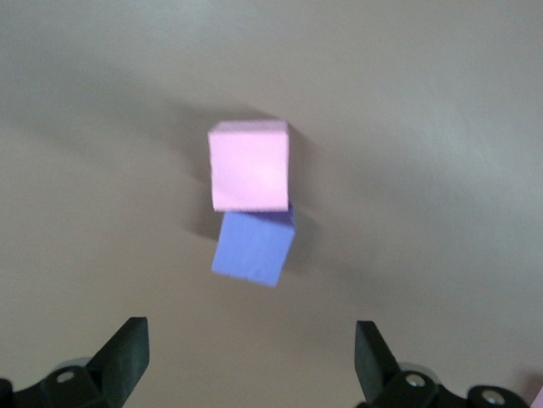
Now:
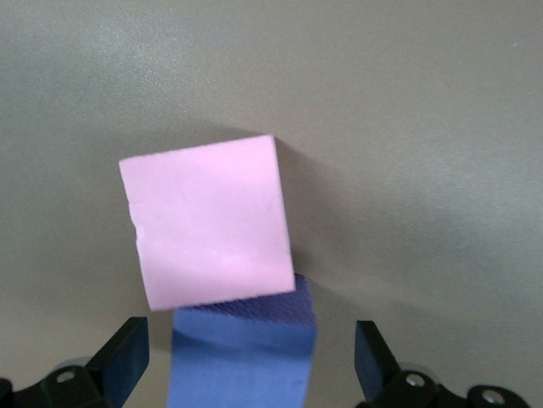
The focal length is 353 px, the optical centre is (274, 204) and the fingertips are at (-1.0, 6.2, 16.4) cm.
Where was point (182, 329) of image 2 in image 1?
[228, 221]
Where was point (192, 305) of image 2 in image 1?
[235, 211]
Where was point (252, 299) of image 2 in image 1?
[266, 212]
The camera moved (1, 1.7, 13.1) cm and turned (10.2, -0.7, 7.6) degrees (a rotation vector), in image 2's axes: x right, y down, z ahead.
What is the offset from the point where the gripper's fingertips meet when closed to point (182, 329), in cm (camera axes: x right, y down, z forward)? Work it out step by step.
Same point in image 1: (228, 221)
Lens distortion: small
Without the rotation = (228, 221) rotated by (-10.2, 0.7, -7.6) degrees = (238, 291)
Shift in x = 238 − 182 = 56 px
Pixels from centre = 238 − 274 = -36 px
Depth = (focal length × move right − pixels from centre × move ahead) ÷ shift = (353 × 1 − (-36) × 13.1) ÷ 56 = (353 − (-471.6)) ÷ 56 = 824.6 ÷ 56 = 14.7 cm
Right of the camera = (x − centre x) × depth ÷ focal length = (182 − 274) × 14.7 ÷ 353 = -3.8 cm
Down from the camera = (y − centre y) × depth ÷ focal length = (329 − 204) × 14.7 ÷ 353 = 5.2 cm
From the fingertips = (right, down, depth) − fingertips = (-3.8, 5.2, 14.7) − (-1.0, 6.2, 16.4) = (-2.8, -1.0, -1.7) cm
Would closing now pinch that exact spot? maybe
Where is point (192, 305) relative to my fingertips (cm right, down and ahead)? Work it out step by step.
Same point in image 1: (235, 211)
Lens distortion: small
Without the rotation = (235, 211) rotated by (-10.2, 0.7, -7.6) degrees = (244, 280)
Shift in x = 244 − 192 = 52 px
Pixels from centre = 244 − 274 = -30 px
Depth = (focal length × move right − pixels from centre × move ahead) ÷ shift = (353 × 1 − (-30) × 13.1) ÷ 52 = (353 − (-393)) ÷ 52 = 746 ÷ 52 = 14.3 cm
Right of the camera = (x − centre x) × depth ÷ focal length = (192 − 274) × 14.3 ÷ 353 = -3.3 cm
Down from the camera = (y − centre y) × depth ÷ focal length = (305 − 204) × 14.3 ÷ 353 = 4.1 cm
From the fingertips = (right, down, depth) − fingertips = (-3.3, 4.1, 14.3) − (-1.0, 6.2, 16.4) = (-2.3, -2.1, -2.1) cm
Would closing now pinch that exact spot? no
